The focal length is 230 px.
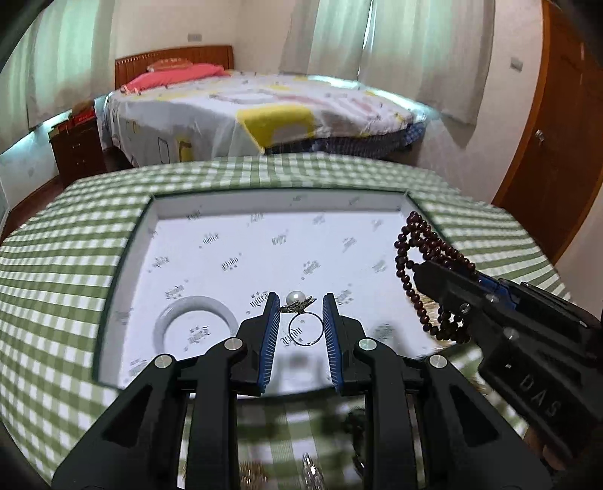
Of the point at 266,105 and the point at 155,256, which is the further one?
the point at 266,105

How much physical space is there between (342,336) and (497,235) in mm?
437

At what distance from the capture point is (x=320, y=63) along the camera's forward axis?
141.5cm

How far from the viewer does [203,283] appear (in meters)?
0.19

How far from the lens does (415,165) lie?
59.71 inches

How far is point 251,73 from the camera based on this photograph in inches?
73.56

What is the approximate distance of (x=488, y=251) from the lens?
0.28 metres

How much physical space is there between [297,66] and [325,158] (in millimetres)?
1733

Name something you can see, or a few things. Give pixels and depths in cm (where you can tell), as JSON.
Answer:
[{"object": "small metal ornament", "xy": [304, 328], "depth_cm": 17.3}, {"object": "green-and-white checked tablecloth", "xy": [57, 264]}, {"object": "pale grey-white bangle", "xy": [194, 313]}]

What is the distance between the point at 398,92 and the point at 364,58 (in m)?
0.40

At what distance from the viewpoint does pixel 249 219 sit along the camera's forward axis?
261mm

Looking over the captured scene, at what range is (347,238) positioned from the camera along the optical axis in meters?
0.26

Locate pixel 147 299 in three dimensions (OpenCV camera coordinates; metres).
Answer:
(-0.137, 0.050, 0.168)

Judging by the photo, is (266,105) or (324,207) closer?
(324,207)

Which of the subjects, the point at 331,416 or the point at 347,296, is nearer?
the point at 331,416

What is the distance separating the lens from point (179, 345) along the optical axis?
0.479 ft

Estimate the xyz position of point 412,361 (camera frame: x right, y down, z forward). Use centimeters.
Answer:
(4.1, 4.4, 7.1)

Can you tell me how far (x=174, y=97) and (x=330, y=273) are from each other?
76.9 centimetres
